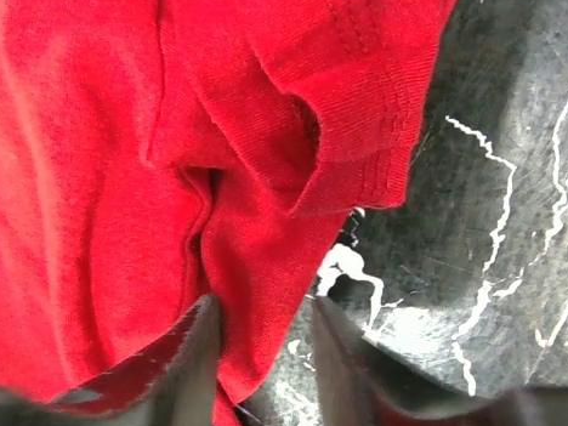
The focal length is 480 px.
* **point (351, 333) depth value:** 0.106 meters
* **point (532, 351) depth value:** 0.137 meters
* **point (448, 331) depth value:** 0.141 meters
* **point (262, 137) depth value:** 0.107 meters
